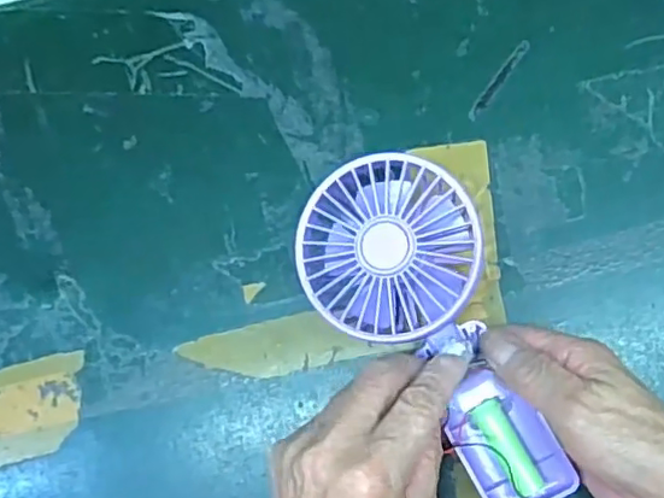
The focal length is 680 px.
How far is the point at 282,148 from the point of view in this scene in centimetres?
38.3

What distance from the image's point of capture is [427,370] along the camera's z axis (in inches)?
11.33

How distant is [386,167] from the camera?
1.069 feet

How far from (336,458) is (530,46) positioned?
0.24m

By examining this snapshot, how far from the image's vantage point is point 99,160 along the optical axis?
40.0cm

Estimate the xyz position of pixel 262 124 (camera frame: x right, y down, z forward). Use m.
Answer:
(-0.034, -0.064, 0.388)

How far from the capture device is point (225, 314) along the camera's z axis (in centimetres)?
37.4

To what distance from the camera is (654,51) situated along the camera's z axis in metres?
0.36

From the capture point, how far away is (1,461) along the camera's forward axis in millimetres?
383

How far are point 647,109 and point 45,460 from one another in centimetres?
36.8

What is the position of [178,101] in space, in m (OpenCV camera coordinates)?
(-0.078, -0.076, 0.399)

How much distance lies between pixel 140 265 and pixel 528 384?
216 millimetres

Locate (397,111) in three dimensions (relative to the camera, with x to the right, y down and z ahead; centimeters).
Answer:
(3.7, -7.1, 37.5)

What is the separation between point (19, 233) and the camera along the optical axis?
40.1 centimetres

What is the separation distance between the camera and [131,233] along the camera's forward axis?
1.276 ft

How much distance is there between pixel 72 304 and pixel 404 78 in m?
0.21

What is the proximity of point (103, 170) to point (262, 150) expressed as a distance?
0.09 metres

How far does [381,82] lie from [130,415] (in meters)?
0.22
